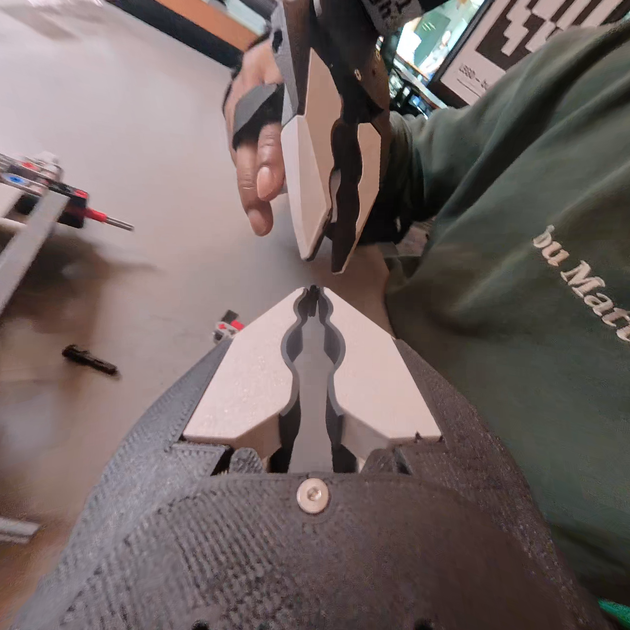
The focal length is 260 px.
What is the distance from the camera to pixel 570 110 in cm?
24.4

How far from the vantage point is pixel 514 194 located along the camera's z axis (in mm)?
252

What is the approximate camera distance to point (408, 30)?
407.8 cm

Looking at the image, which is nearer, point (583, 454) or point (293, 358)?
point (293, 358)

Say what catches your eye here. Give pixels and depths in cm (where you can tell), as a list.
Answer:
- sub-assembly (227, 328): 17.4 cm
- small black pin (312, 300)

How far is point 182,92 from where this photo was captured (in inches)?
14.09

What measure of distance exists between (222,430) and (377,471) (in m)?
0.038

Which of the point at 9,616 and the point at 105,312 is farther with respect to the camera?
the point at 105,312

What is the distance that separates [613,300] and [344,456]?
0.209 metres

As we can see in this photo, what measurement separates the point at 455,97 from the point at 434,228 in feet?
1.536

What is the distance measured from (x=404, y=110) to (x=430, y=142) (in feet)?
12.994

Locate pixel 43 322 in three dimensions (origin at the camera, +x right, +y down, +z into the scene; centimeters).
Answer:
(-14.6, 0.4, 14.2)

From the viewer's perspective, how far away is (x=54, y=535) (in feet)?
0.343

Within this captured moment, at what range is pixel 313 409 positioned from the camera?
186 millimetres

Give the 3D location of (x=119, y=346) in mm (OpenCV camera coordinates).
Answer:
(-113, 18, 153)

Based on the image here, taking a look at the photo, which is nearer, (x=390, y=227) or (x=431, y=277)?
(x=431, y=277)

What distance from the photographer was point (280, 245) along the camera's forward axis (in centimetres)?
27.2

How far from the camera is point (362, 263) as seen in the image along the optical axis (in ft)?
1.068
